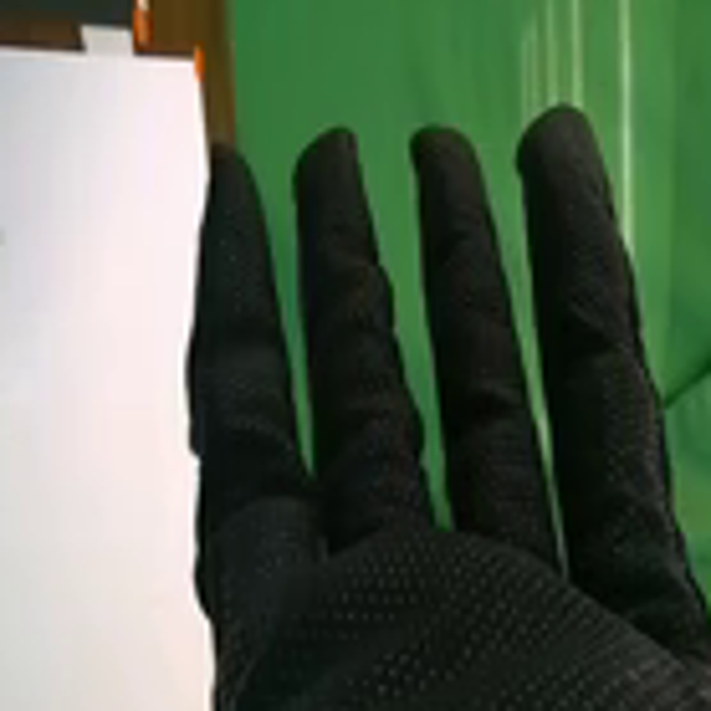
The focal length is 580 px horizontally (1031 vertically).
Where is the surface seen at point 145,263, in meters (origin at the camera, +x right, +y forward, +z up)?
(-0.120, 0.356, 0.031)

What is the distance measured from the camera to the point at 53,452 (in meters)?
0.28

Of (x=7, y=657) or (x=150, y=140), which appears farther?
(x=150, y=140)

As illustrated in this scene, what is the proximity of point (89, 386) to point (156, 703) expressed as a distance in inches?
4.40

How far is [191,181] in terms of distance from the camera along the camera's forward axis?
16.22 inches

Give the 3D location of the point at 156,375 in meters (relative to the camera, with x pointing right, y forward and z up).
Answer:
(-0.114, 0.361, -0.006)

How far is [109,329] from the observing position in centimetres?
32.3

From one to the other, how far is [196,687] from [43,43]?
0.23 m

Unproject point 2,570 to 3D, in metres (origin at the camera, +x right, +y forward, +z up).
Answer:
(-0.138, 0.257, -0.047)

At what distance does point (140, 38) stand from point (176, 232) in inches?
2.75

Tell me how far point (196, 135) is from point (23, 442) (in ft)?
0.62

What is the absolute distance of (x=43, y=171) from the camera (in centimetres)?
28.3

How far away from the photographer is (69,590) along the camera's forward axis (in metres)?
0.29

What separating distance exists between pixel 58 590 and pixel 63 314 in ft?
0.23

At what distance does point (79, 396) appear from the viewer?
300 mm

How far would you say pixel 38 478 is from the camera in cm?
27.5

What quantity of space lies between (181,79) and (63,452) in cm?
17.3

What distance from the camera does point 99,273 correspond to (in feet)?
1.04

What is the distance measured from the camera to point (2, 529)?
25.7 cm
